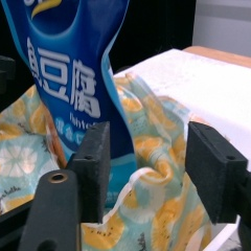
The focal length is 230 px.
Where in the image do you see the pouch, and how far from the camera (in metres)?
[70,67], 0.163 metres

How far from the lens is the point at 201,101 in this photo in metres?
0.377

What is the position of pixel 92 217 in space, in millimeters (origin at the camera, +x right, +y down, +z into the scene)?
(-12, 32, 79)

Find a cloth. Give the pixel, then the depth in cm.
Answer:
[158, 130], 23.7 cm

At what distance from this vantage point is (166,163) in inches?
6.84

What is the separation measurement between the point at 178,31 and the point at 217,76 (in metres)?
1.150

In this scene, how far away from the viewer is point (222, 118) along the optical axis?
0.334 meters

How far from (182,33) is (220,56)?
1.008 m

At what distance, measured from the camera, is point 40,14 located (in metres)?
0.164

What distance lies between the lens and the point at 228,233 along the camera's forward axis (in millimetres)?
135

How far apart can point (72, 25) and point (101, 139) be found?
0.307 feet

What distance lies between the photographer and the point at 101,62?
5.62 inches

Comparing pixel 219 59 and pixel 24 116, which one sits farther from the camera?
pixel 219 59

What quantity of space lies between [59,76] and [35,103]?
0.379 ft

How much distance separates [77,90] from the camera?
0.168m

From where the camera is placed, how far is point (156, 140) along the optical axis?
8.96 inches

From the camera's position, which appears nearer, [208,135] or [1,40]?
[208,135]

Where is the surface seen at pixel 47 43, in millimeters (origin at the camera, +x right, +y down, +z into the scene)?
(-59, -62, 171)

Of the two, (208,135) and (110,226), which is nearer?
(208,135)
